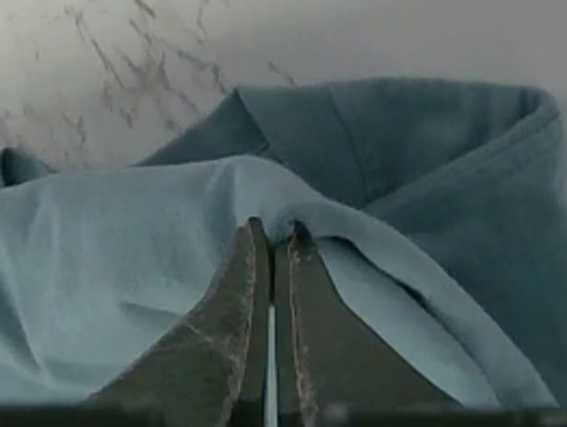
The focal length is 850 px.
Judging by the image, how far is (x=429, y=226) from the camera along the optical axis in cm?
24.0

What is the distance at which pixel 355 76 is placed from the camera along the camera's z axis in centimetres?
25.5

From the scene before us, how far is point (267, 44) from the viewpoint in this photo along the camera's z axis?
0.269m

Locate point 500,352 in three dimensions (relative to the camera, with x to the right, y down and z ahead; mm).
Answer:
(51, 32, 202)

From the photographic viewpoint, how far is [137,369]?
0.295ft

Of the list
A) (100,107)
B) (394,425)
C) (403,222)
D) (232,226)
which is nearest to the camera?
(394,425)

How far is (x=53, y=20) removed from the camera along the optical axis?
1.042 ft

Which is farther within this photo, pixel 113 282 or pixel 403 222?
pixel 403 222

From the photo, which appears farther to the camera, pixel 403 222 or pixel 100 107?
pixel 100 107

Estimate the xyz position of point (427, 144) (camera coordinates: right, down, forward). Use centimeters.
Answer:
(4.2, -2.0, 24.4)

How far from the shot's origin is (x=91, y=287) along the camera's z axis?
0.208 meters

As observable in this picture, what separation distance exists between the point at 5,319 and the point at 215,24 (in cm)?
11.4

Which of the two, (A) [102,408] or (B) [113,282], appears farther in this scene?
(B) [113,282]

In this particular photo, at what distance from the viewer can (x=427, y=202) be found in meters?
0.239

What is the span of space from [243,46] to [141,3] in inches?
1.78

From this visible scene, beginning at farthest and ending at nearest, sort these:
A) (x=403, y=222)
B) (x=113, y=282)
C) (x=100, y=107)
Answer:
(x=100, y=107), (x=403, y=222), (x=113, y=282)

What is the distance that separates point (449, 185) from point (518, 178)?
0.74 inches

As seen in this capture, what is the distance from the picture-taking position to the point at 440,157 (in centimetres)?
24.3

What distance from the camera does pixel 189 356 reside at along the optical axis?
92 millimetres

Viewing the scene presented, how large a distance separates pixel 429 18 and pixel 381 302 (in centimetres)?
10.2

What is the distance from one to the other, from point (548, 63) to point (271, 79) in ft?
0.292

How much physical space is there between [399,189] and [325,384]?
0.167 meters

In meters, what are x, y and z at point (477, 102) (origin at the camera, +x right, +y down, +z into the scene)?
(0.054, -0.031, 0.233)
